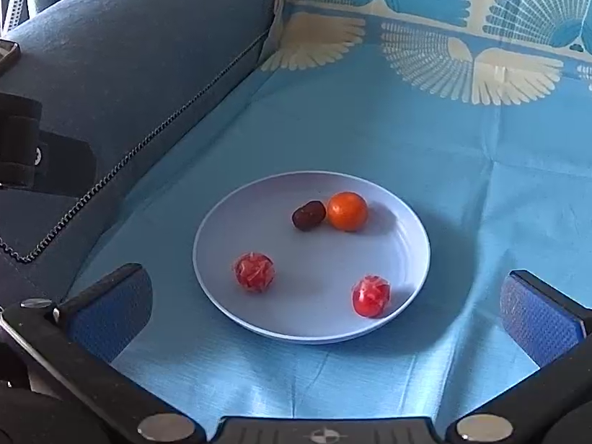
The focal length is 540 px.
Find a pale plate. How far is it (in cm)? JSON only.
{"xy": [251, 319], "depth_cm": 39.2}
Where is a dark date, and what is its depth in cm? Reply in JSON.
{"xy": [309, 214], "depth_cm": 48.0}
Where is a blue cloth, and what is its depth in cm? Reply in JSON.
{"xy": [548, 180], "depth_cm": 53.6}
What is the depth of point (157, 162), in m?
0.554
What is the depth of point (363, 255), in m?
0.455
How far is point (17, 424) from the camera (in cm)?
5.2
